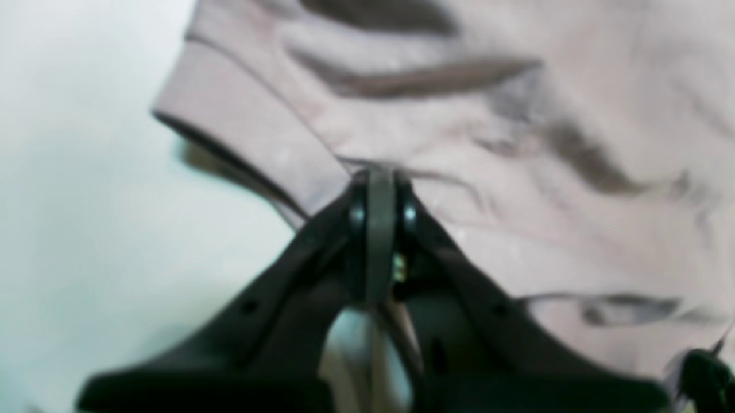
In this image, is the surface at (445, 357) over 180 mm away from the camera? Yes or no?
no

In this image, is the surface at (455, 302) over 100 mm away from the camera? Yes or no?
no

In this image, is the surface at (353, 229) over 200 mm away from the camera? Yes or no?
no

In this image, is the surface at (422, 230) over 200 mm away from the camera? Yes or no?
no

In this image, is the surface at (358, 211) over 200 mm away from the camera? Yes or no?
no

